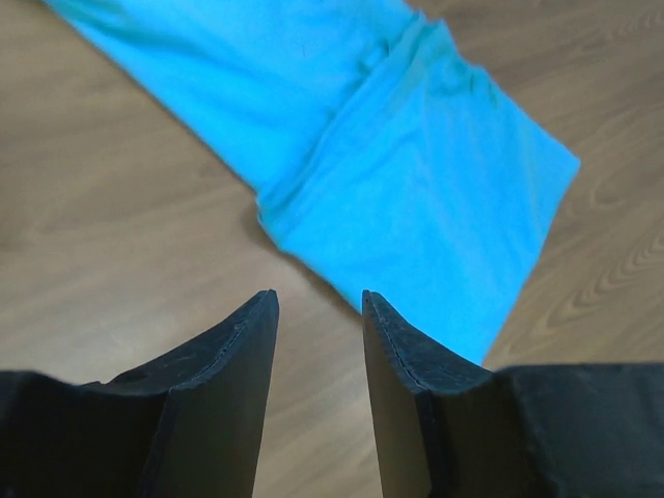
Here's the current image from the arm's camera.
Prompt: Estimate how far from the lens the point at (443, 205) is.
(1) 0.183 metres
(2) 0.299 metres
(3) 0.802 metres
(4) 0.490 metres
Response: (2)

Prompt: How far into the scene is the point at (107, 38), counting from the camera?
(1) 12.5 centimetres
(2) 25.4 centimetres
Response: (2)

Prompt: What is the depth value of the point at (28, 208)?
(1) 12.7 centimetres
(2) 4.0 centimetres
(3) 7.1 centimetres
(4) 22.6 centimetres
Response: (4)

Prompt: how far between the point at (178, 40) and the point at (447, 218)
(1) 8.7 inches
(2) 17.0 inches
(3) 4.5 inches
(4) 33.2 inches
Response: (1)

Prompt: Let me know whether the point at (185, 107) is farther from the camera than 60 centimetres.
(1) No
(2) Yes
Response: (1)

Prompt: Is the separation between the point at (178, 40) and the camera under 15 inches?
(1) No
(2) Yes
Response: (2)

